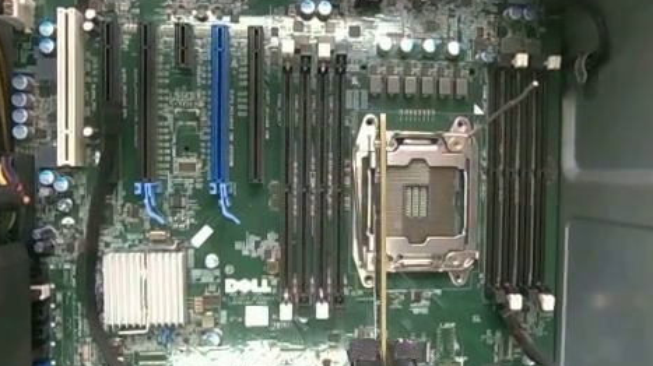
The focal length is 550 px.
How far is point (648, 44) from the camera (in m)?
0.266
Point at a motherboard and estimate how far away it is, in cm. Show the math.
Position in the image: (263, 77)
Edges: (38, 197), (555, 186)
Size in pixels = √((555 − 38)² + (197 − 186)²) = 517 px
True size ≈ 30.5 cm
Distance from the camera = focal length × true size / size in pixels = 550 × 30.5 / 517 = 32.4 cm
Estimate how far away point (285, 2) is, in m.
0.323
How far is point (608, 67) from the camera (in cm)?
30.1
